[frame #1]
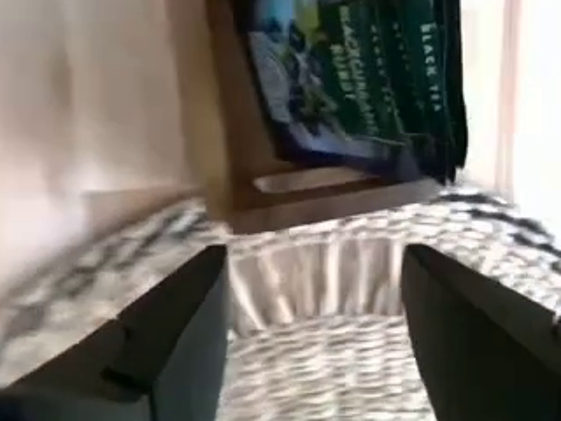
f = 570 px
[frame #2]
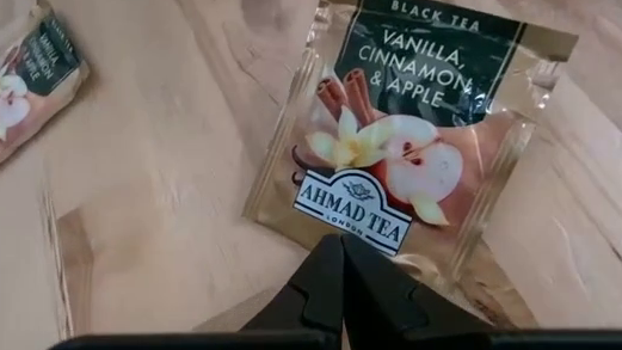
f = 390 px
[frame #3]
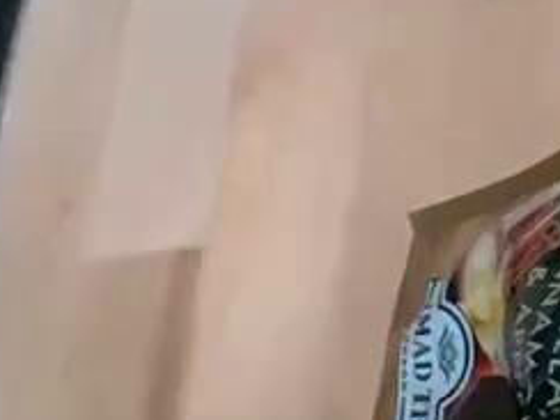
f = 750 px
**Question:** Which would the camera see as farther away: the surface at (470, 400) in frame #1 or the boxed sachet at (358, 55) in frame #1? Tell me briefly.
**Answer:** Farther: the boxed sachet at (358, 55) in frame #1

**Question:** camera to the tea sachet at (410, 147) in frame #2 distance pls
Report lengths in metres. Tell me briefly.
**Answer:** That's 0.097 m.

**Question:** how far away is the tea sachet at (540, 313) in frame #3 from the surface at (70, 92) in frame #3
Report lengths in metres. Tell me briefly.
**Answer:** Roughly 0.182 m in a straight line.

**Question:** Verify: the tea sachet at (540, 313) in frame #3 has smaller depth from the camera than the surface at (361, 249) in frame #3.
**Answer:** Yes

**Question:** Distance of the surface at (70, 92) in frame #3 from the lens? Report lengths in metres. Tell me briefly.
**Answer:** 0.244 m from the camera.

